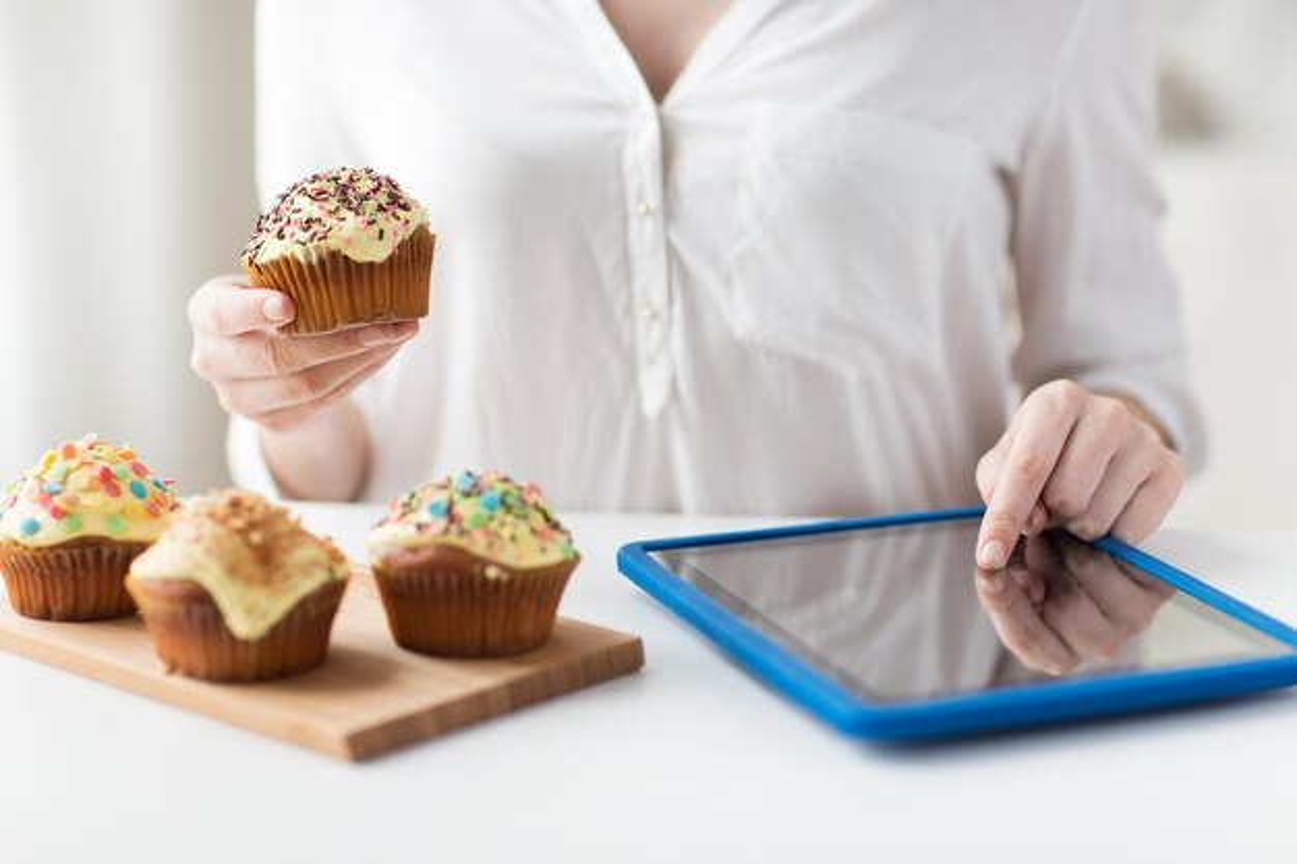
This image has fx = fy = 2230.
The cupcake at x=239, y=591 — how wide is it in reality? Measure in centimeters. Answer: 6.9
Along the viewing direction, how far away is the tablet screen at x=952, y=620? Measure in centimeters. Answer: 76.7
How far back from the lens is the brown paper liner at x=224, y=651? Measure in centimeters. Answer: 71.5
